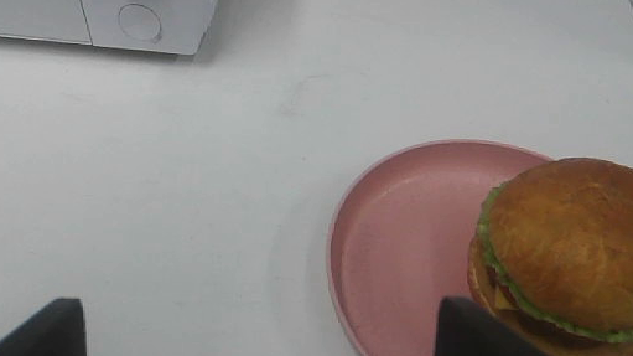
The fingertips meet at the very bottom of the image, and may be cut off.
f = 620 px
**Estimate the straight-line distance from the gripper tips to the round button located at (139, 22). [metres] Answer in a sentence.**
The separation between the fingertips and the round button located at (139, 22) measures 0.43 metres.

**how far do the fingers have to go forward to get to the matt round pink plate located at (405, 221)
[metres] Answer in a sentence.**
Along where the gripper points, the separation between its tips and the matt round pink plate is 0.28 metres.

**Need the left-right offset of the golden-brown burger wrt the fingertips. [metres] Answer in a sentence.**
For the fingers to line up with the golden-brown burger, the hand should shift 0.15 metres right.

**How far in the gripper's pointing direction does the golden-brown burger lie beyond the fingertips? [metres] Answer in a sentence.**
Projected onto the approach axis, the distance from the fingertips to the golden-brown burger comes to 0.17 metres.

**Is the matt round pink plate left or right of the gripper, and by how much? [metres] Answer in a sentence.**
Measured left/right from the fingertips, the matt round pink plate sits 0.10 metres right.

